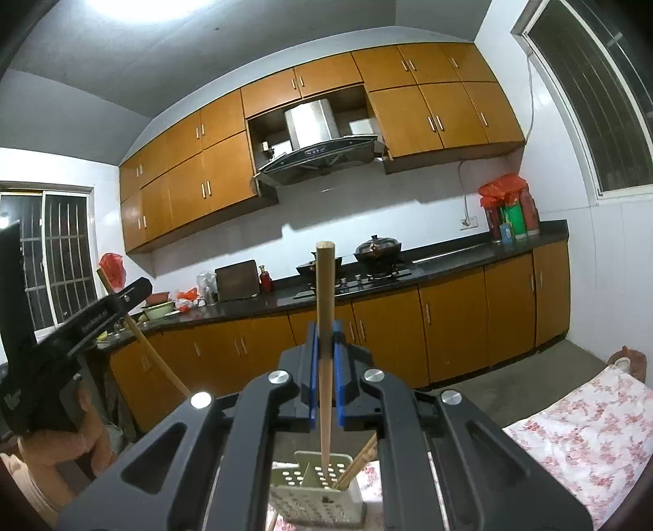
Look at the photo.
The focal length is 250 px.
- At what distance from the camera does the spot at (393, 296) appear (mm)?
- 1330 mm.
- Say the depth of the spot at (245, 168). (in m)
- 1.612 m.
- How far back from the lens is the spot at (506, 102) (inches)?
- 47.7 in.
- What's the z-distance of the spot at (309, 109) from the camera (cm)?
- 155.4 cm.
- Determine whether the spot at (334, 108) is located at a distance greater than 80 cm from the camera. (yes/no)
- Yes.
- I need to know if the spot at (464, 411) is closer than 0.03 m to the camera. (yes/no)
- No.
